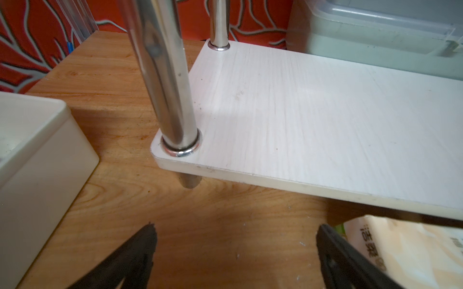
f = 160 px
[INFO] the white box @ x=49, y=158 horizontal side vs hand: Left
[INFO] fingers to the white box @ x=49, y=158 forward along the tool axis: 40 mm
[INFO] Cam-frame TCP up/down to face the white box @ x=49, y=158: Up
